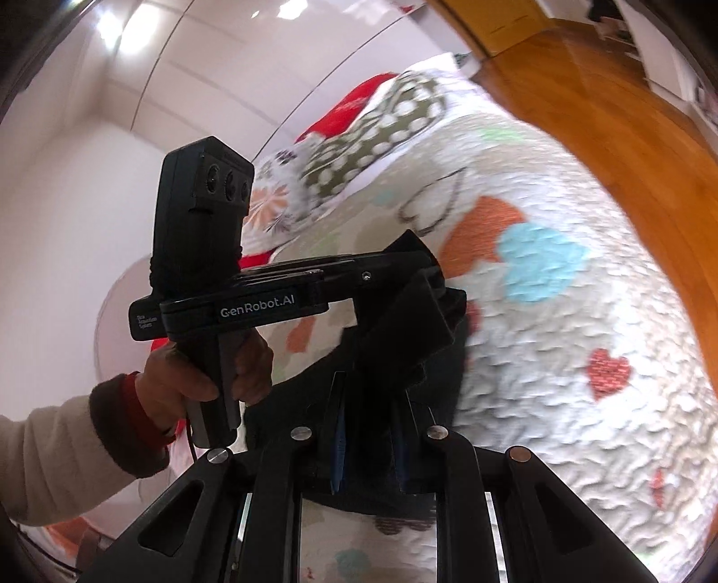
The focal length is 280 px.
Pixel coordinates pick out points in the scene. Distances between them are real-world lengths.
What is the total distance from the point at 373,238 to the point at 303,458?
389 millimetres

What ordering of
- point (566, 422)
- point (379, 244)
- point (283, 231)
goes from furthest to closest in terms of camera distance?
point (283, 231), point (379, 244), point (566, 422)

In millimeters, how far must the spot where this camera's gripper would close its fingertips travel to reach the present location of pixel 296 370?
343

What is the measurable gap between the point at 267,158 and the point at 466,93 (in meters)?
0.658

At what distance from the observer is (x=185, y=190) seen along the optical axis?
104 mm

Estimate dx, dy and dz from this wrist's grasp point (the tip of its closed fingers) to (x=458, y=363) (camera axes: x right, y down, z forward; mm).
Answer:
(81, 12, 104)

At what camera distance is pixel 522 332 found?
7.94 inches

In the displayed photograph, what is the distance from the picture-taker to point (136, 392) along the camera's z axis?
14.2cm

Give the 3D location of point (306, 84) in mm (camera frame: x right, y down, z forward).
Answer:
(-421, -1583, 1441)

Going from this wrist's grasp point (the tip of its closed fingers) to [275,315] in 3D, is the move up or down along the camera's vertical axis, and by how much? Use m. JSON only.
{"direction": "up", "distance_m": 0.034}

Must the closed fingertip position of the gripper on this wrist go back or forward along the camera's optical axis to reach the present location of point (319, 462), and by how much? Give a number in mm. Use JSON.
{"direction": "back", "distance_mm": 58}

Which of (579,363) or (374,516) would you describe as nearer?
(579,363)

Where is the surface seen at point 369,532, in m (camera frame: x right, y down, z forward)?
(0.003, 0.227, 0.213)

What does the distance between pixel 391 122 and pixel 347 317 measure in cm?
40.7

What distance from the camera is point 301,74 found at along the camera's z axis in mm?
1369

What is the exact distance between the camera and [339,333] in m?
0.398

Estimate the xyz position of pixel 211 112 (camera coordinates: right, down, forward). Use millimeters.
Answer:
(-1230, -1565, 1531)

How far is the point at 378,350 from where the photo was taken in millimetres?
110

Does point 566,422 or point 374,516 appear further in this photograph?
point 374,516

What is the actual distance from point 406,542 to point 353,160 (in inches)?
26.05

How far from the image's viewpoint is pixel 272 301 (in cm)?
10.5

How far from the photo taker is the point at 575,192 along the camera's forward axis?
0.218 m

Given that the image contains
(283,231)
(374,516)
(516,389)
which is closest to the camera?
(516,389)

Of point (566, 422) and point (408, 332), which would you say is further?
point (566, 422)

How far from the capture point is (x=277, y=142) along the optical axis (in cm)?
187.0

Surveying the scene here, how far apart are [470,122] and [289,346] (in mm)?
522

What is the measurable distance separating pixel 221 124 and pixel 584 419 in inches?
100.61
